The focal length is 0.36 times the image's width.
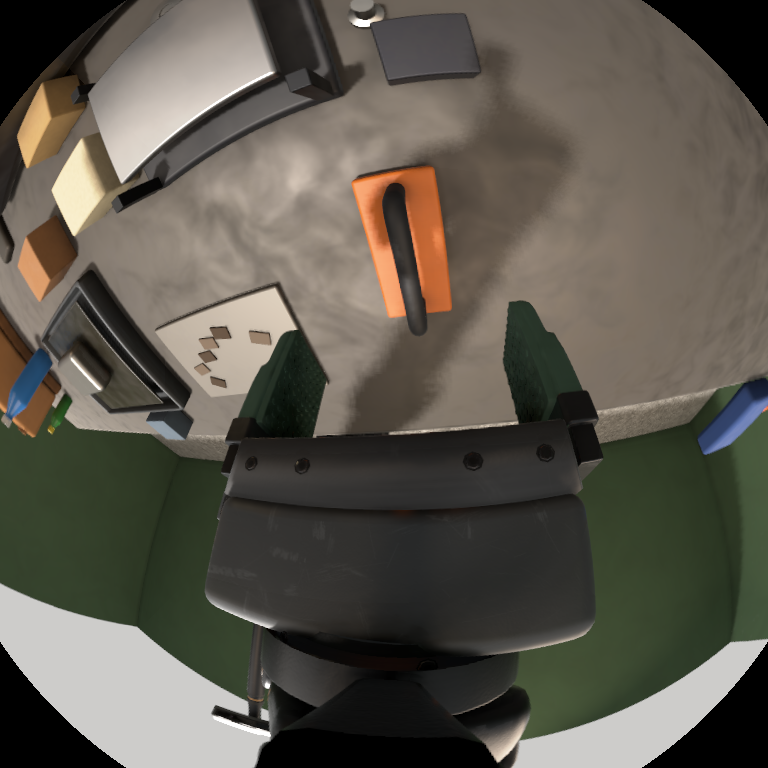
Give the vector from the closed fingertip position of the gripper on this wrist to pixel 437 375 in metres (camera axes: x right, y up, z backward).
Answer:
(0.054, -0.008, -0.202)

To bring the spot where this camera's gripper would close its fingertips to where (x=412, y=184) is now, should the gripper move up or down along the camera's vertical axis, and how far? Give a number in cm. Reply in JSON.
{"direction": "up", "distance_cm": 12.1}

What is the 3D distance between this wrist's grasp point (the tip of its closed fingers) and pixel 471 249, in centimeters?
13.8

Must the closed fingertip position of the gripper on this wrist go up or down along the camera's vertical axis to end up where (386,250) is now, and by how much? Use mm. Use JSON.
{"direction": "up", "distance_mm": 87}

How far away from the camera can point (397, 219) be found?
13.8 centimetres

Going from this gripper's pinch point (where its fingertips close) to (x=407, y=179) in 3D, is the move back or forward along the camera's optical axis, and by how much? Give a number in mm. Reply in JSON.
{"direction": "forward", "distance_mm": 28}

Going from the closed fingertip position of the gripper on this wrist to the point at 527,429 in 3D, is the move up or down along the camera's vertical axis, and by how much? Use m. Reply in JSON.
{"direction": "down", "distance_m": 0.030}

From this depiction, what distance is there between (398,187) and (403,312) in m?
0.118

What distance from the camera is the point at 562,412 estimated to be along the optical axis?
0.223ft

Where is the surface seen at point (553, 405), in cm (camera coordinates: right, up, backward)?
(5.2, -0.7, -7.4)

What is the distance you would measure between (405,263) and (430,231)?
0.055m

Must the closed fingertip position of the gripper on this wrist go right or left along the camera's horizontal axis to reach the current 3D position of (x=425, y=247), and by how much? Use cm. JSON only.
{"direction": "right", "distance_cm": 2.2}

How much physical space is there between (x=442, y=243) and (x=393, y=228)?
0.069 meters

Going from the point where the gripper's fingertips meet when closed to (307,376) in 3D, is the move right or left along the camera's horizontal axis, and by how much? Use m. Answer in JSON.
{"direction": "left", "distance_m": 0.047}

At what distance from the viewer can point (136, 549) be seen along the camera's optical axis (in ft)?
6.105

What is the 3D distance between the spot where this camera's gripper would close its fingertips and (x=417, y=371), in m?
0.202

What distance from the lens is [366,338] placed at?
29.5 cm

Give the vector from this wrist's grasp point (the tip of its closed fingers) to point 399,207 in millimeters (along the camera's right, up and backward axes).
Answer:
(-1, 81, -6)

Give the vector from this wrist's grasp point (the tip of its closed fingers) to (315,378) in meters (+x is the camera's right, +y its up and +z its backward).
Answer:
(-0.045, -0.016, -0.010)

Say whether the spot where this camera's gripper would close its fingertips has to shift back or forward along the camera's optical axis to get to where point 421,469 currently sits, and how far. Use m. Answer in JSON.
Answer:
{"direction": "back", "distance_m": 0.068}
